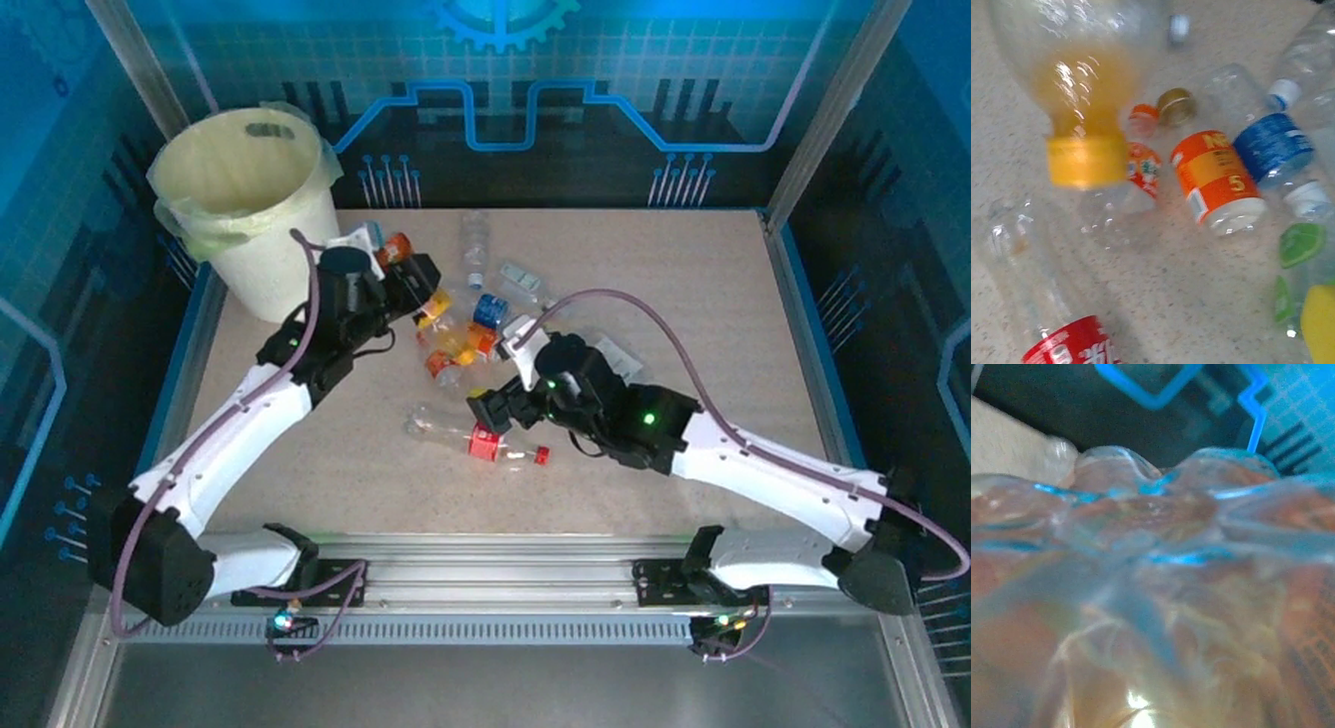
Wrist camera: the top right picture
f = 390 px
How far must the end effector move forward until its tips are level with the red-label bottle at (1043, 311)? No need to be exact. Approximately 0.16 meters.
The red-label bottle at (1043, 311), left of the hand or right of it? Easy: left.
